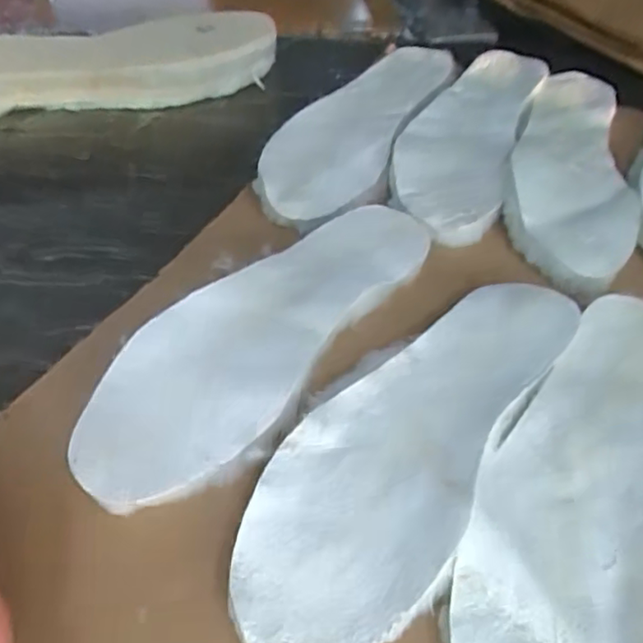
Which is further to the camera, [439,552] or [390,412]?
[390,412]

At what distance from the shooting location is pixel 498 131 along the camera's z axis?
494 mm

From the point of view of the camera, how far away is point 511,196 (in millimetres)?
438

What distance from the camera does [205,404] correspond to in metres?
0.318

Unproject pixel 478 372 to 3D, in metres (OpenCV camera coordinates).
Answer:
(0.082, 0.026, 0.336)

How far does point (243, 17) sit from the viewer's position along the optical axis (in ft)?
1.893

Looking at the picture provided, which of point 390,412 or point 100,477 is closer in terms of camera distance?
point 100,477

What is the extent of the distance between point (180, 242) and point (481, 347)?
21.3 cm

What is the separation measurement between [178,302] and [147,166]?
7.29 inches

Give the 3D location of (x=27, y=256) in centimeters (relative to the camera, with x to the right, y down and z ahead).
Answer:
(-19.1, -4.3, 41.8)

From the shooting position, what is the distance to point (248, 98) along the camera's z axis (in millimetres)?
569

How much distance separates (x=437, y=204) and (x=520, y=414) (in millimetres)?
175

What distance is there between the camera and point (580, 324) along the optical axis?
358mm

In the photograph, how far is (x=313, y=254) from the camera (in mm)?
392

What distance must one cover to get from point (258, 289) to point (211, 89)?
0.259 metres

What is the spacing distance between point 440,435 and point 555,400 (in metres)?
0.068

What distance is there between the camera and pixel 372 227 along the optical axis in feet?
1.348

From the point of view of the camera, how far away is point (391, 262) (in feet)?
1.270

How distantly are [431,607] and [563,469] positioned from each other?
0.093m

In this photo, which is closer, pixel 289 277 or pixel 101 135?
pixel 289 277

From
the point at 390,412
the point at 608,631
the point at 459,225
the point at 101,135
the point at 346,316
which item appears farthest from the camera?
the point at 101,135

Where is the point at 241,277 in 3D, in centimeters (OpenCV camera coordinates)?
(-4.7, -2.6, 38.0)

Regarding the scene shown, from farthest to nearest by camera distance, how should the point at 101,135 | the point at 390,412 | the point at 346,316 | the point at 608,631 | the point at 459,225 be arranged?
the point at 101,135
the point at 459,225
the point at 346,316
the point at 390,412
the point at 608,631
